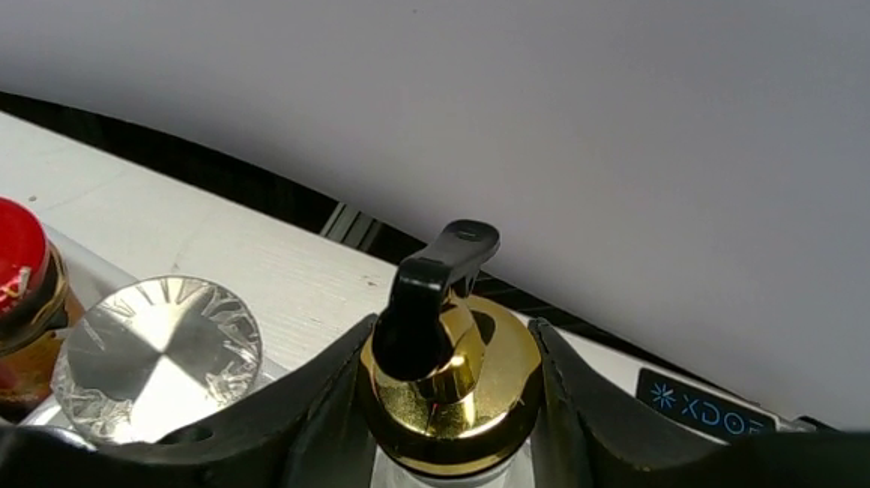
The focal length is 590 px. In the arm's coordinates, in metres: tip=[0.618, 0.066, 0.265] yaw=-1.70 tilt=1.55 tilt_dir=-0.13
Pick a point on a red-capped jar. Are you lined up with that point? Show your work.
Red-capped jar: pixel (38, 302)
Spot straight below the gripper: (456, 331)
Offset right in the image ≈ -0.163 m
Offset up in the image ≈ 0.060 m
Image right, in the arm's axes = (cos(yaw), sin(yaw)) = (cos(-1.70), sin(-1.70)) = (-0.129, -0.992)
Image up, in the arm's axes = (-sin(yaw), cos(yaw)) = (0.992, -0.129)
Move = offset right × image right + offset up × image up = -0.163 × (-0.129, -0.992) + 0.060 × (0.992, -0.129) = (0.081, 0.154) m
Target = tip + move = (0.618, 0.066) + (0.081, 0.154) = (0.699, 0.220) m
Length of the move = √(0.081² + 0.154²) = 0.174 m
Lined up (within 0.02 m)? 0.174 ≥ 0.02, so no
